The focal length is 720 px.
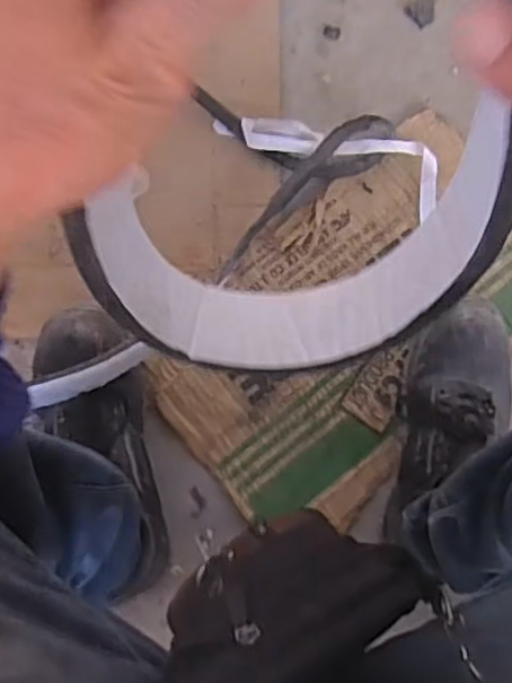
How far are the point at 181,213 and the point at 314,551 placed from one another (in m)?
0.423

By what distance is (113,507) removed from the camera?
21.13 inches

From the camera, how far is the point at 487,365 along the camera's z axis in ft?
2.284

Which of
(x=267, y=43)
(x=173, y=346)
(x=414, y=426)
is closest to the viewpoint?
(x=173, y=346)

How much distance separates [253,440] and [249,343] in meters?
0.364

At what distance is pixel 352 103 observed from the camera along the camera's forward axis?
764mm

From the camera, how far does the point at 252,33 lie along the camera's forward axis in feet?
2.521

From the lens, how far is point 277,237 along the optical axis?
2.487 ft

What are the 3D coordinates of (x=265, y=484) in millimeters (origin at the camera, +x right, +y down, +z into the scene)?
(10, 148, 749)

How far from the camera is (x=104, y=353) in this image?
2.182ft

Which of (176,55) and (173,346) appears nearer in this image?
(176,55)

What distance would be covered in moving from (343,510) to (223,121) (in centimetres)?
42.3

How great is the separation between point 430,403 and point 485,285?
0.158m

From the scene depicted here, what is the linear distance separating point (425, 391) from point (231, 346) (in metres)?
0.357

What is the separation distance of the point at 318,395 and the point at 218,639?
380 mm

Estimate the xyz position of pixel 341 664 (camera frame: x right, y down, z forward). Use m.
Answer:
(0.047, 0.176, 0.396)

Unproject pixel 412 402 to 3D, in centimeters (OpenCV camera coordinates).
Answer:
(15.9, 6.2, 73.1)

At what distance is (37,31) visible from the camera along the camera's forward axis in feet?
0.635

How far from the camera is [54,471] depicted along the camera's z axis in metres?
0.509

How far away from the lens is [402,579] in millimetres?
403

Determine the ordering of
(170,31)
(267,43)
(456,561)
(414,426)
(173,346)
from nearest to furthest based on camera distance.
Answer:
1. (170,31)
2. (173,346)
3. (456,561)
4. (414,426)
5. (267,43)

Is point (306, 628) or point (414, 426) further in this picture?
point (414, 426)

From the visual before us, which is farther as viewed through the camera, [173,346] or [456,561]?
[456,561]
